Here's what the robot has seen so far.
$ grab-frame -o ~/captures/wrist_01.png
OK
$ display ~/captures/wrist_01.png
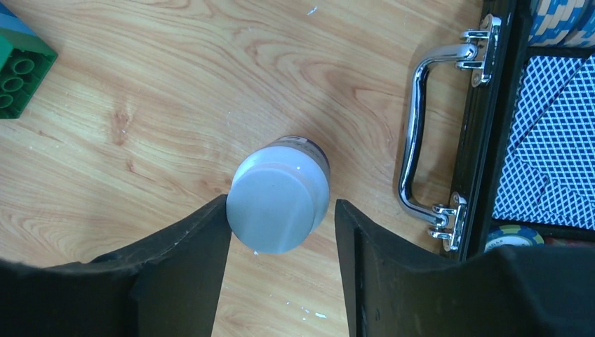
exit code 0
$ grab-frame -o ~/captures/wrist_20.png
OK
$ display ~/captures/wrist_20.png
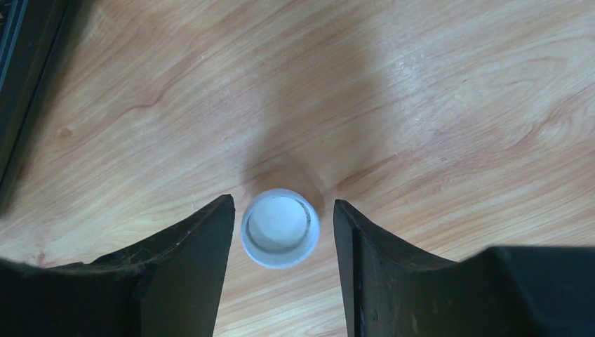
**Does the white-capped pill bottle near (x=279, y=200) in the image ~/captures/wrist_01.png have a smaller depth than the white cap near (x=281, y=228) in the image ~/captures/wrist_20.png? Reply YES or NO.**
YES

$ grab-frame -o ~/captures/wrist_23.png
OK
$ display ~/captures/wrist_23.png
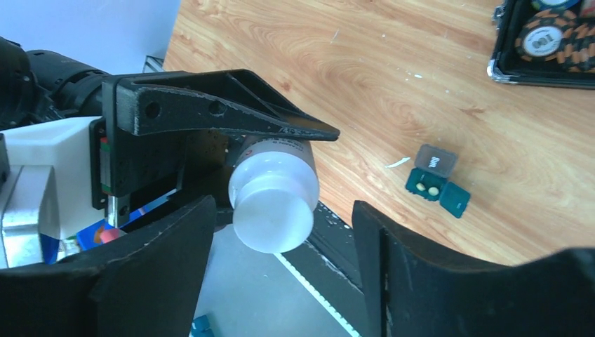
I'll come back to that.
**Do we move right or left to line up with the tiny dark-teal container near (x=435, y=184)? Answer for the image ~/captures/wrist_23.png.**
right

